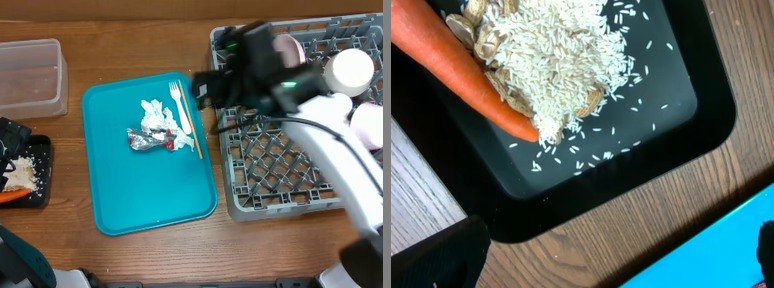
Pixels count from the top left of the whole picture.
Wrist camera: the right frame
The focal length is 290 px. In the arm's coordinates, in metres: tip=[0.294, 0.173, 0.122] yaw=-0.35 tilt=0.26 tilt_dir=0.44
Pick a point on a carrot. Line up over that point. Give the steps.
Carrot: at (431, 51)
Going straight down, the gripper lands at: (593, 130)
Gap right in the image ≈ -0.092 m
Gap up in the image ≈ 0.058 m
Image right, in the arm's axes = (cos(yaw), sin(yaw)) = (cos(-0.35), sin(-0.35)) = (0.939, -0.343)
Image up, in the arm's axes = (-sin(yaw), cos(yaw)) = (0.343, 0.939)
Move = gap right × image right + gap up × image up = -0.092 × (0.939, -0.343) + 0.058 × (0.343, 0.939) = (-0.066, 0.086) m
Target = tip + move = (0.294, 0.173) + (-0.066, 0.086) = (0.228, 0.259) m
Length of the move = √((-0.066)² + 0.086²) = 0.108 m
Lined up to begin with (within 0.02 m)? 0.108 ≥ 0.02, so no
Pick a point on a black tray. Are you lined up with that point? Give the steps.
Black tray: at (694, 130)
Going straight down, the gripper lands at: (593, 130)
Gap right in the image ≈ 0.078 m
Gap up in the image ≈ 0.000 m
Image right, in the arm's axes = (cos(yaw), sin(yaw)) = (cos(-0.35), sin(-0.35)) = (0.939, -0.343)
Image up, in the arm's axes = (-sin(yaw), cos(yaw)) = (0.343, 0.939)
Move = gap right × image right + gap up × image up = 0.078 × (0.939, -0.343) + 0.000 × (0.343, 0.939) = (0.073, -0.027) m
Target = tip + move = (0.294, 0.173) + (0.073, -0.027) = (0.367, 0.146) m
Length of the move = √(0.073² + (-0.027)²) = 0.078 m
Lined up (within 0.02 m)? 0.078 ≥ 0.02, so no
